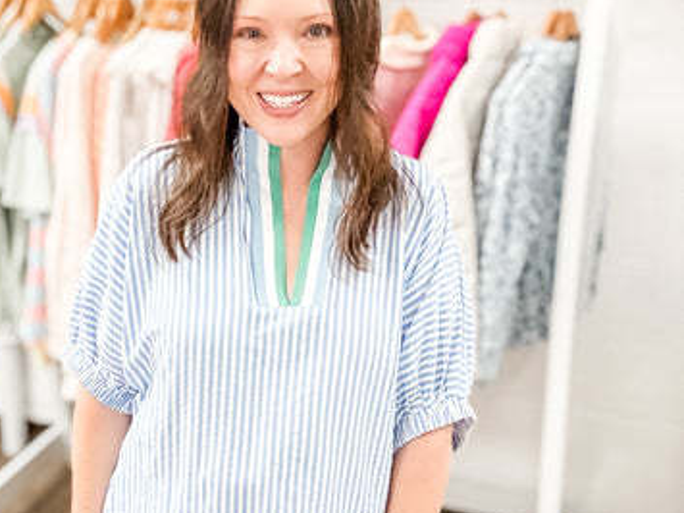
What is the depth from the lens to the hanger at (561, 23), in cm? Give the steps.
Opposite edges: (543, 29), (579, 29)
Physical size parallel to the image plane ≈ 6.4 cm
Size in the image = 579 - 543 = 36 px
Focal length ≈ 1010 px
Distance = focal length × physical size / size in the image = 1010 × 6.4 / 36 = 179.6 cm
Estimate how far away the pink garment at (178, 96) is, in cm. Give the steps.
Opposite edges: (190, 41), (170, 141)
Physical size parallel to the image plane ≈ 18.8 cm
Size in the image = √((190 - 170)² + (141 - 41)²) = 102 px
Distance = focal length × physical size / size in the image = 1010 × 18.8 / 102 = 186.2 cm
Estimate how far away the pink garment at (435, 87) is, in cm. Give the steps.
Opposite edges: (474, 15), (405, 156)
Physical size parallel to the image plane ≈ 27.5 cm
Size in the image = √((474 - 405)² + (156 - 15)²) = 157 px
Distance = focal length × physical size / size in the image = 1010 × 27.5 / 157 = 176.9 cm
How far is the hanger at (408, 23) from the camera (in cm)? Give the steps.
Opposite edges: (388, 32), (424, 32)
Physical size parallel to the image plane ≈ 7.0 cm
Size in the image = 424 - 388 = 36 px
Distance = focal length × physical size / size in the image = 1010 × 7.0 / 36 = 196.4 cm
